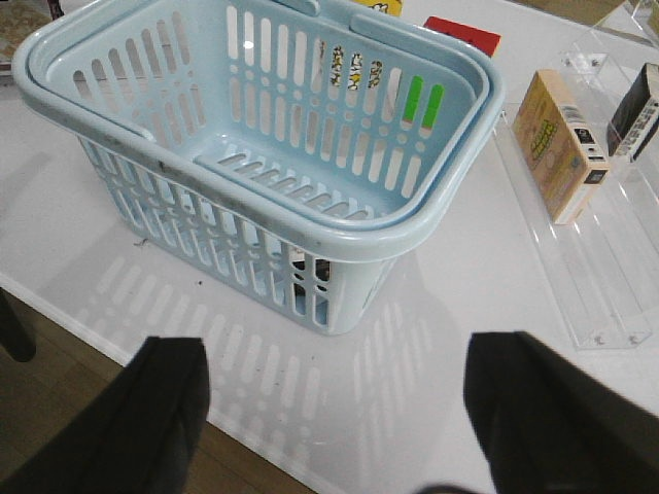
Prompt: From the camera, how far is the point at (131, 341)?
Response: 42.8 centimeters

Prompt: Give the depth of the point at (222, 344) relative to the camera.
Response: 43.1 centimeters

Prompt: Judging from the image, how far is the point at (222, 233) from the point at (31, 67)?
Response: 16.8 centimeters

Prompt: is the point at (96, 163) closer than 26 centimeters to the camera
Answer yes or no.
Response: no

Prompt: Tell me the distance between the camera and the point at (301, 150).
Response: 54.3 centimeters

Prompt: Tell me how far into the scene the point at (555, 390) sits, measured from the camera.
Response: 8.6 centimeters

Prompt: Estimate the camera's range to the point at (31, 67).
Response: 34.4 centimeters

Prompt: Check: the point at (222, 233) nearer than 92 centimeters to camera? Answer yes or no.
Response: yes

